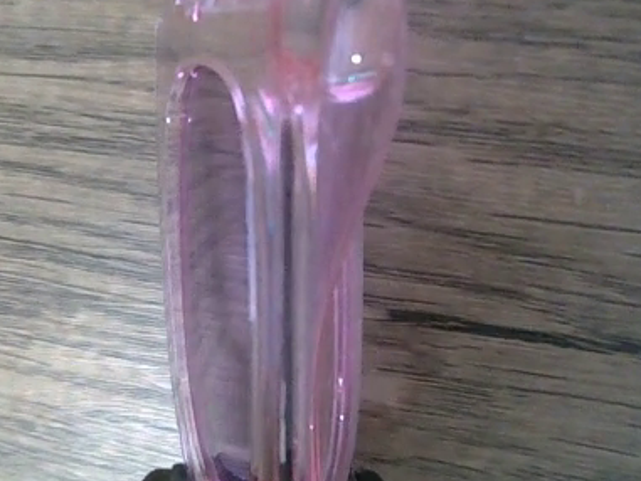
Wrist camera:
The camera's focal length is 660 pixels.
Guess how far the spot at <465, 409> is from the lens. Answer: 9.4 centimeters
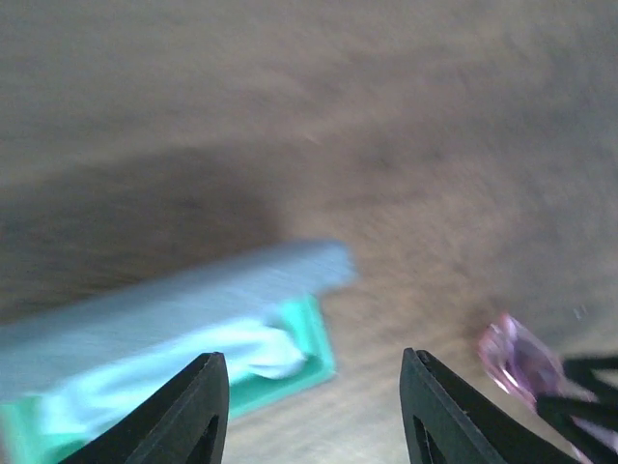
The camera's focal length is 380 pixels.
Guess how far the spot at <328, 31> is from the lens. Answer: 25.0 centimeters
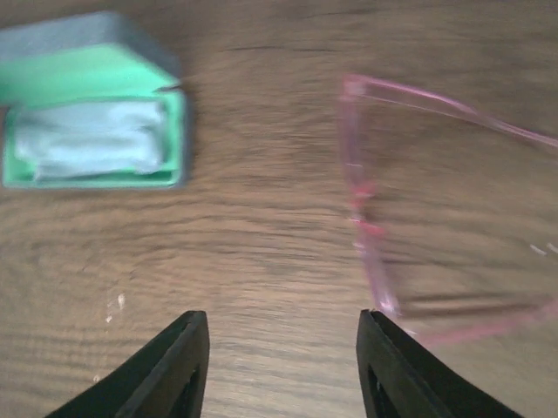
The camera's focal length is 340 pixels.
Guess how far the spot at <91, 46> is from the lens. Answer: 16.9 centimeters
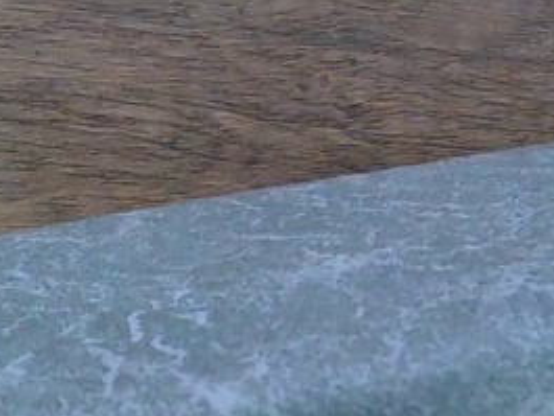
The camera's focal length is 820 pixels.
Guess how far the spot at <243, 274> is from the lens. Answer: 7.5 centimeters
